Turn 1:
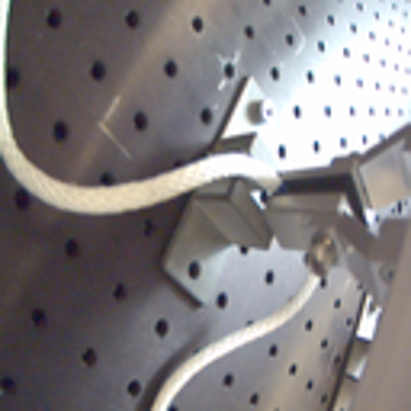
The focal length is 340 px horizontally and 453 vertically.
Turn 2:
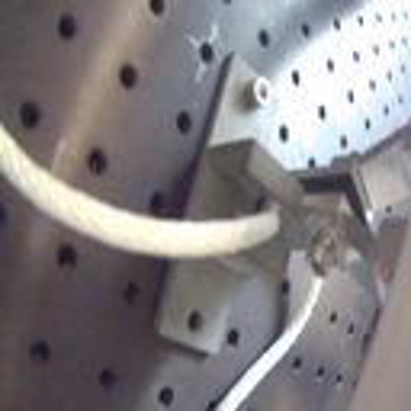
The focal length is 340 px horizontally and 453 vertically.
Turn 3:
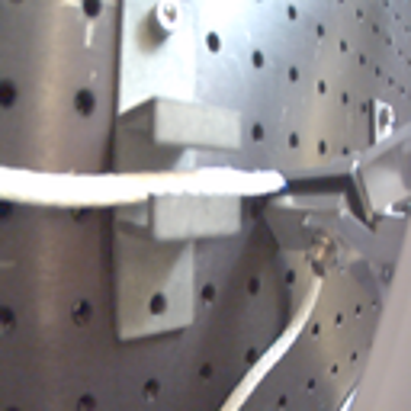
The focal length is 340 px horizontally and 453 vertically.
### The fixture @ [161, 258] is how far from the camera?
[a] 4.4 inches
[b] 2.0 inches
a

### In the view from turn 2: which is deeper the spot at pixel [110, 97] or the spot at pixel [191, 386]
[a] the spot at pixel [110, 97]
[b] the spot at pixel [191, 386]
b

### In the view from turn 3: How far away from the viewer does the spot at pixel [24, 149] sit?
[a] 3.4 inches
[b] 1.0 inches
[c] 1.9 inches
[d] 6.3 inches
a

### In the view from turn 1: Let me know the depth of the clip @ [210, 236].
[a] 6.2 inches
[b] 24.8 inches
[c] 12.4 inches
a

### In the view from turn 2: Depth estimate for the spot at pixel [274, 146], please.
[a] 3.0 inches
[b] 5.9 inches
b

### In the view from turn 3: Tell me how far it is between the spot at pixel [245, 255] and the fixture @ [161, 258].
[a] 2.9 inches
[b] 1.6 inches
b

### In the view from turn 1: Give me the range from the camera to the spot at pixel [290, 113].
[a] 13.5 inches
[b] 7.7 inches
b

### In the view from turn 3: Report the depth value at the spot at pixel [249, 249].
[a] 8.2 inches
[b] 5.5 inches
b

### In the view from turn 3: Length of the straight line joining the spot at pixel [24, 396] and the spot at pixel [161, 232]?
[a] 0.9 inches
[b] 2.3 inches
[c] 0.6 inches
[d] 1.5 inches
b

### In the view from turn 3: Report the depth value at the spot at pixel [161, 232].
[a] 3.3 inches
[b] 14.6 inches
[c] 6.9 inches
a

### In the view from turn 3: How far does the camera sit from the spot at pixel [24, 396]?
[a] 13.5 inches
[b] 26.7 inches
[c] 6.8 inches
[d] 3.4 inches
d

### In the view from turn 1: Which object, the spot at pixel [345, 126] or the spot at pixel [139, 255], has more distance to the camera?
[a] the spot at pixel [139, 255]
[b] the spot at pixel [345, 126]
b

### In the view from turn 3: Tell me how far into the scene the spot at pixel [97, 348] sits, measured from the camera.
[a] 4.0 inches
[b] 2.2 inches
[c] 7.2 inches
a

